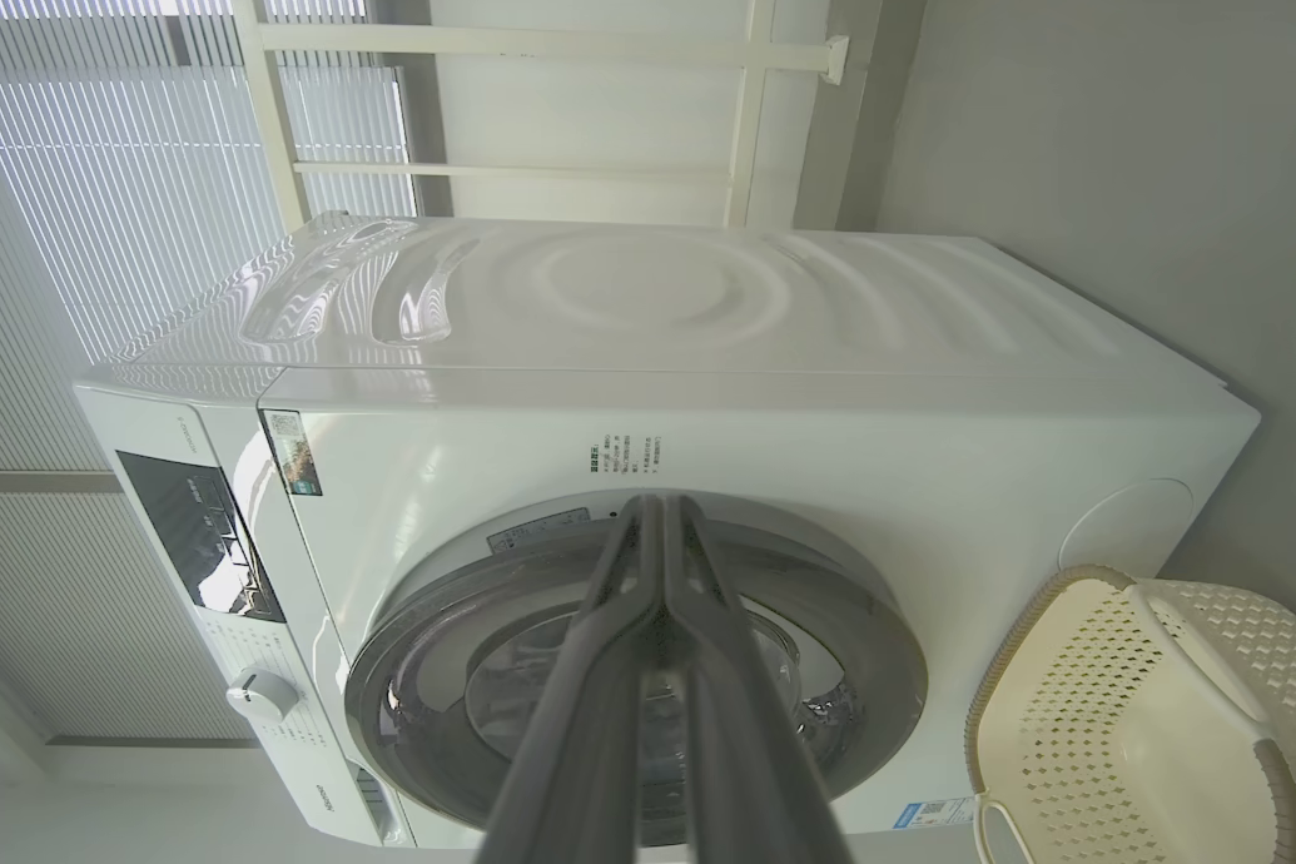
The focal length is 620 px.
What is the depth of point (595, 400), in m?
0.40
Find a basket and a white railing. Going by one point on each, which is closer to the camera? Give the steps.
Basket: at (1188, 740), depth ≈ 50.3 cm
White railing: at (754, 54), depth ≈ 107.5 cm
Compare the depths: 50.3 < 107.5
Closer: basket
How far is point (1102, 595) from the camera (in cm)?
47.1
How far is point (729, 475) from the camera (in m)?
0.42
